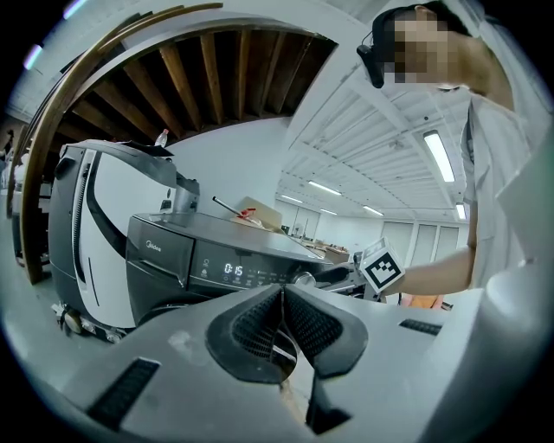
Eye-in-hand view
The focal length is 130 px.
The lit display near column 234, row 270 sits 28.0 centimetres from the camera.
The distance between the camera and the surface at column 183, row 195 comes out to 99.4 centimetres.
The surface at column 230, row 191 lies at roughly 159.8 centimetres from the camera.
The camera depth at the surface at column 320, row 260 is 37.7 centimetres.
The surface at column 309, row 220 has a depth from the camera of 595.4 centimetres.
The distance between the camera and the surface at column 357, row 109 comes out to 123.5 centimetres.
